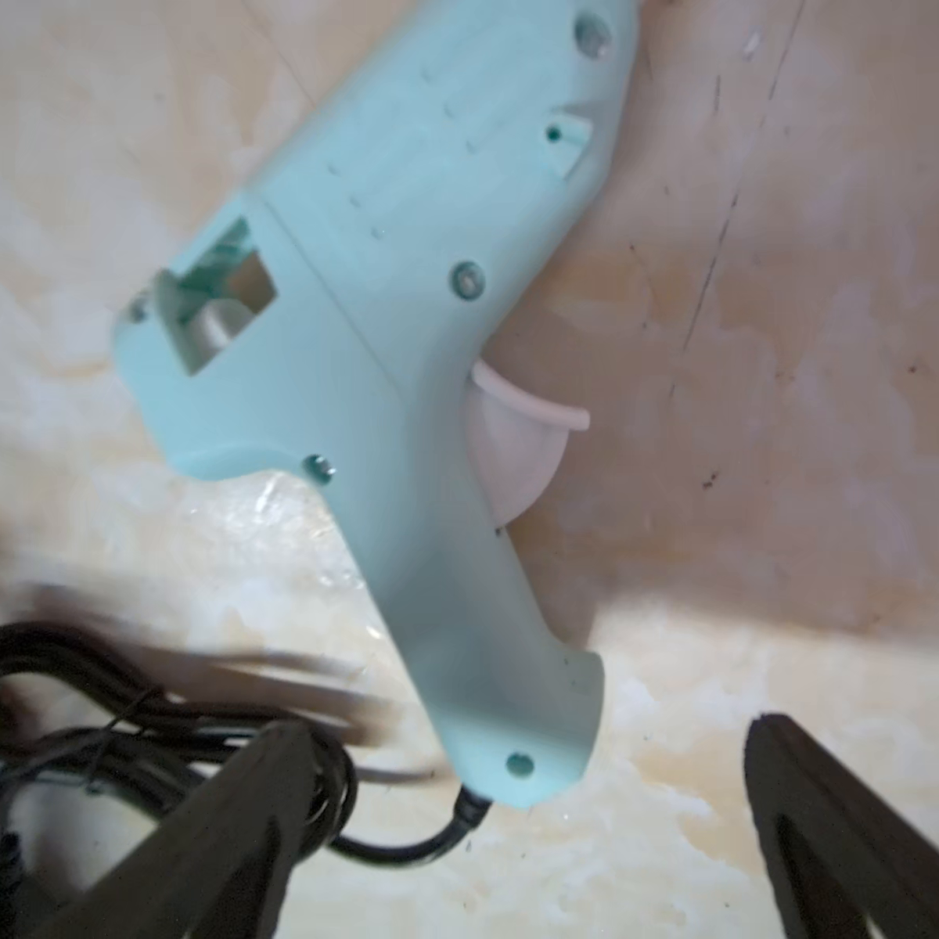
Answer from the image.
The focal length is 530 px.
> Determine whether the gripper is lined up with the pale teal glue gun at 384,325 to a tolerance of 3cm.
no
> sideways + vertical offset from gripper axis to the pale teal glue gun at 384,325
You'd move 0.022m left and 0.069m up.
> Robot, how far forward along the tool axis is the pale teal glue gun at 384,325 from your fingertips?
0.019m in the pointing direction.
